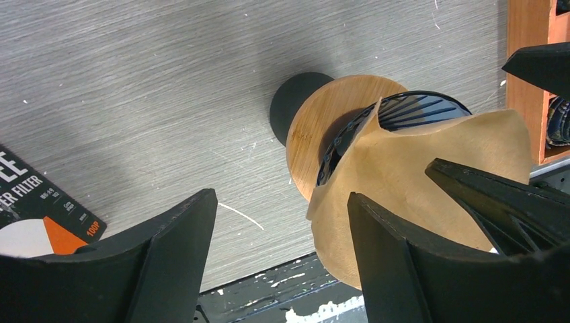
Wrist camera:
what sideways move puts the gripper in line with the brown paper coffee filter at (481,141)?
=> 9.7 centimeters right
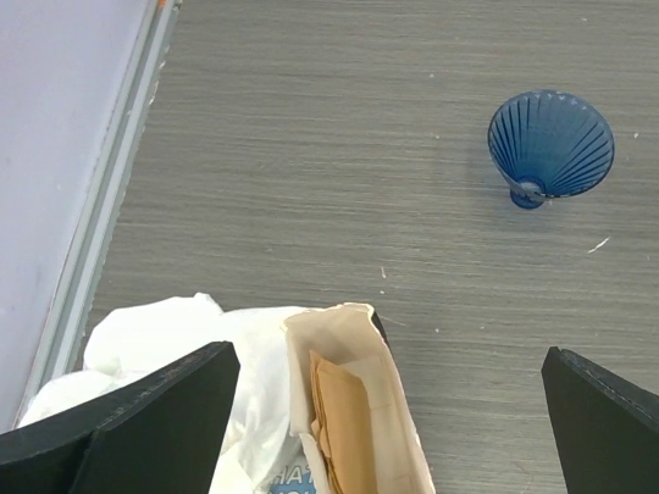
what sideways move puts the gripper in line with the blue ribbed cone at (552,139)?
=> 13.1 centimeters right
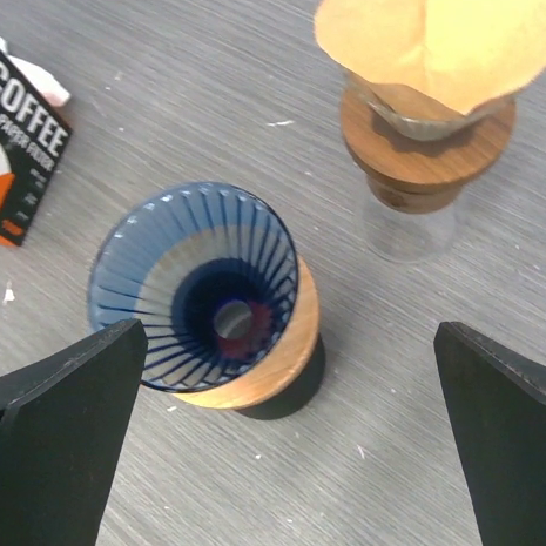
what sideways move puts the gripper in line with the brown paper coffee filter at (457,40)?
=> 8.0 centimeters right
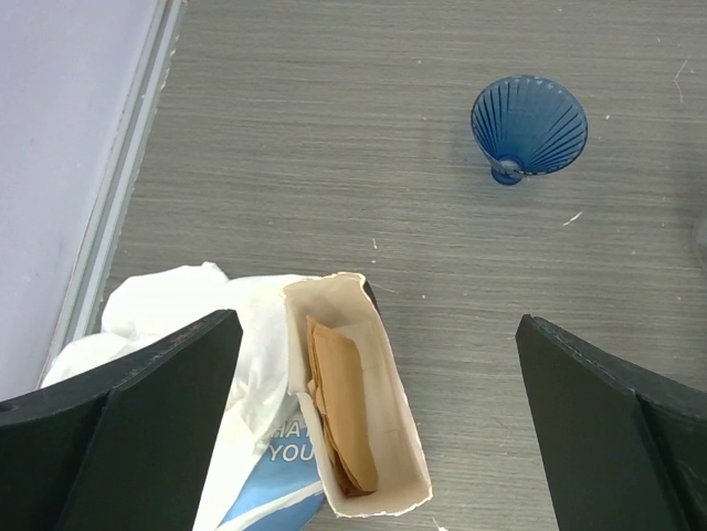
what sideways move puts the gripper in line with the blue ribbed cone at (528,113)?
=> 13.1 centimeters right
